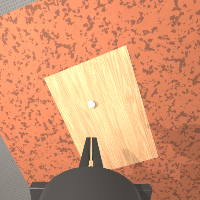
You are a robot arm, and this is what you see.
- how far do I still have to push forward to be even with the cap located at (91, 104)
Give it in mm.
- 152 mm
